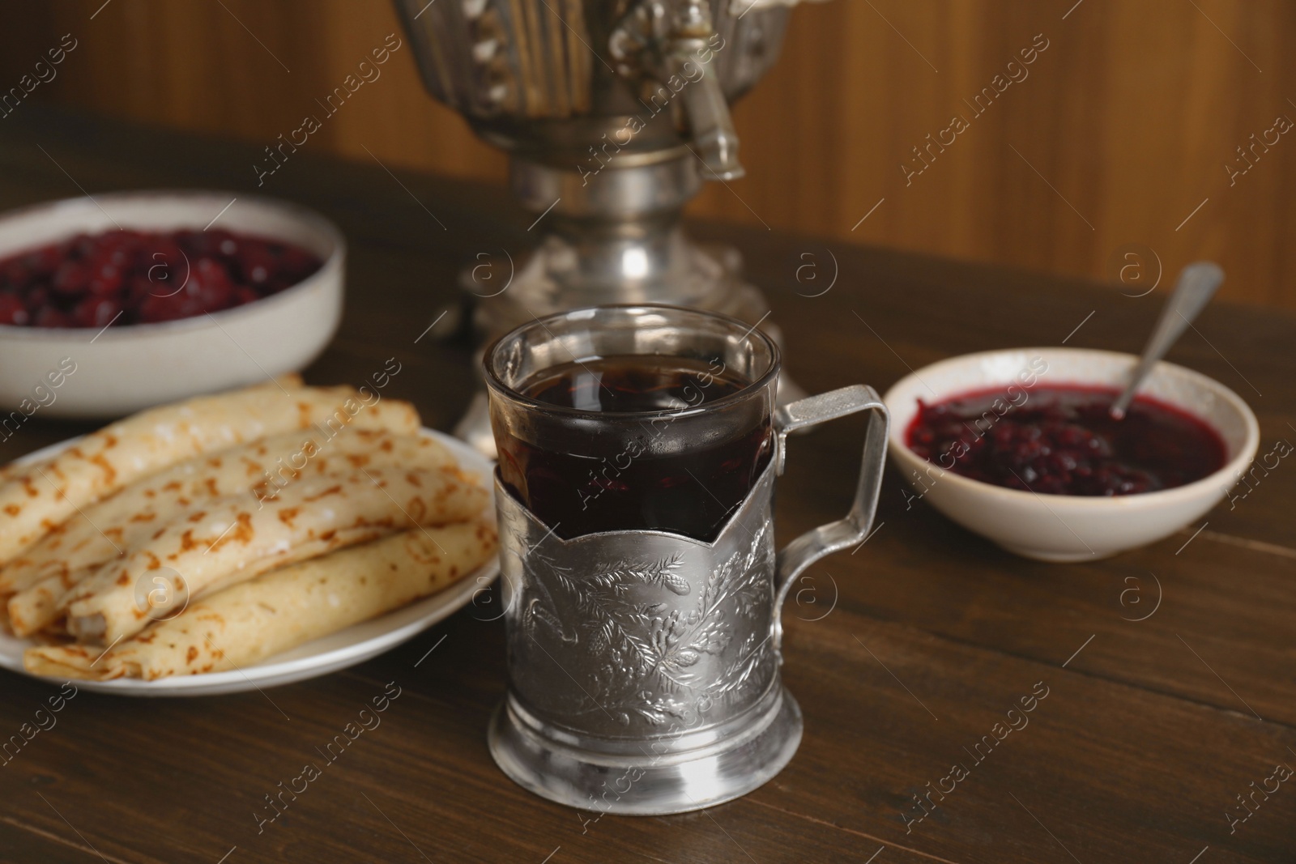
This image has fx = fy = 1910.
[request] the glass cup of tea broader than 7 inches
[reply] Nope.
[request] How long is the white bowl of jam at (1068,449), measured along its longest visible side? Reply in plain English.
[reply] It measures roughly 4.2 inches.
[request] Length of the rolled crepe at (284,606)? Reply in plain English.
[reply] I'd guess 5.1 inches.
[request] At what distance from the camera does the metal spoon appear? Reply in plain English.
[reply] That's 24.4 inches.
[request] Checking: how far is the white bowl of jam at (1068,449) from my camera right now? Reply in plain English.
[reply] I'd say 22.1 inches.
